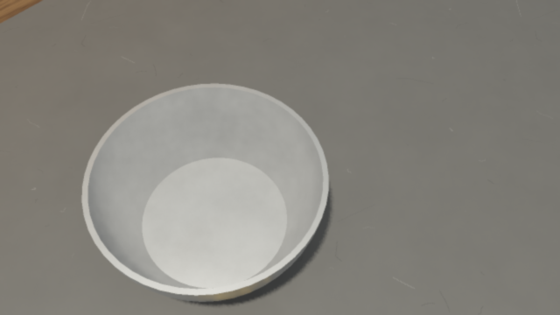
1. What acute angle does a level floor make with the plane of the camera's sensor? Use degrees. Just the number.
33
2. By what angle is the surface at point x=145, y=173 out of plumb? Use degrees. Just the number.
28
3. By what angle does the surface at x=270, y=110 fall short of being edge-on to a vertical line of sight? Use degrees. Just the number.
8
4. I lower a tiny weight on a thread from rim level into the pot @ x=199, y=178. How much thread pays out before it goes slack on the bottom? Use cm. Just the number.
7
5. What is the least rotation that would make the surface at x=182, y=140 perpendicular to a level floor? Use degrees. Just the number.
25
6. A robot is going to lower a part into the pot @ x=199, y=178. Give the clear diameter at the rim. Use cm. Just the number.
18
